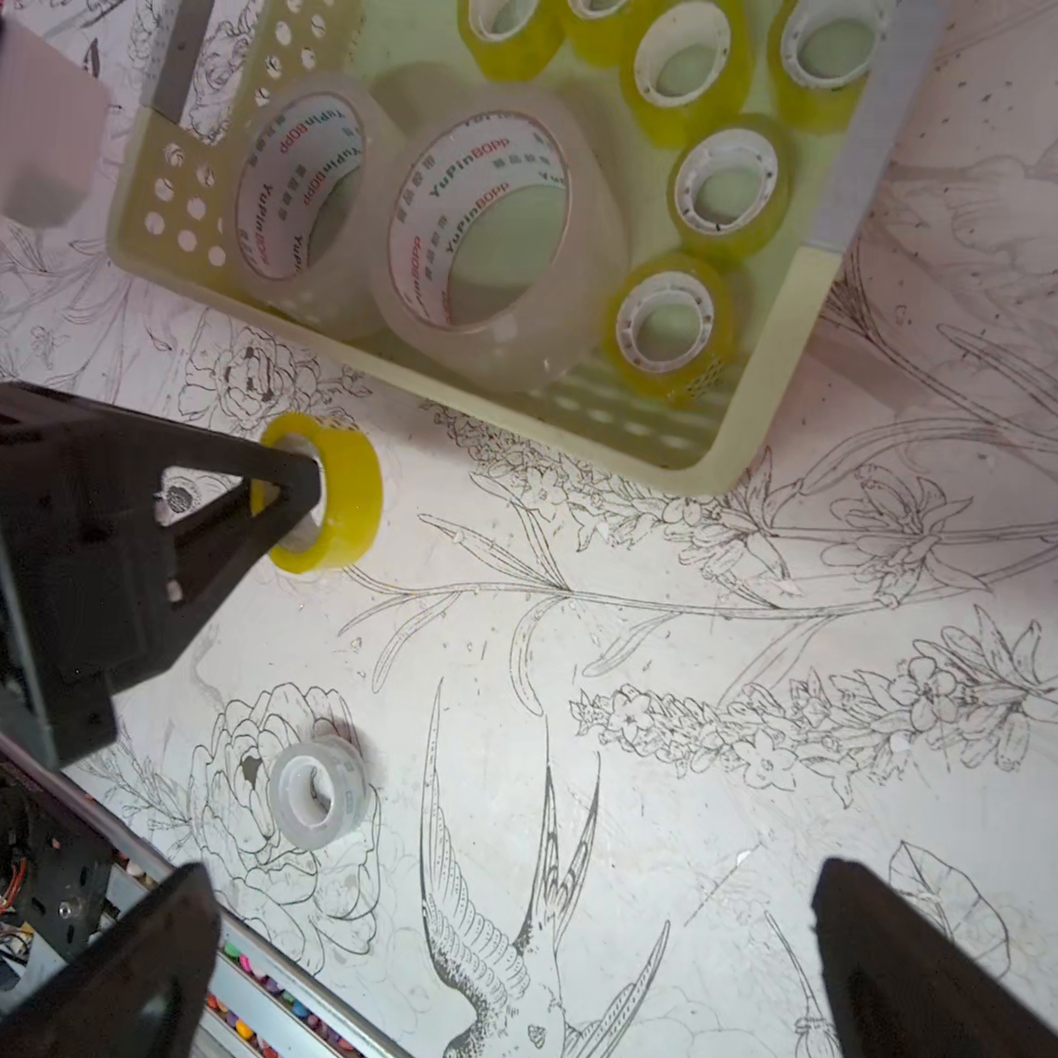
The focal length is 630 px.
> I'd like to know the distance between the small colourless roll at <343, 815> and the yellow roll at <352, 501>. Use cm. No need to be exact.
16 cm
> In the real world, how wide is the small colourless roll at <343, 815> (cm)? No need to be exact.
5 cm
